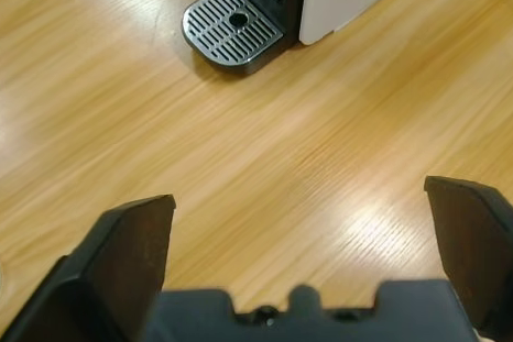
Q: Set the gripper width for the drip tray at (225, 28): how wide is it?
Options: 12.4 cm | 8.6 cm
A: 8.6 cm
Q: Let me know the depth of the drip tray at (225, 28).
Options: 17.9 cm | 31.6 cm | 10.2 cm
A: 31.6 cm
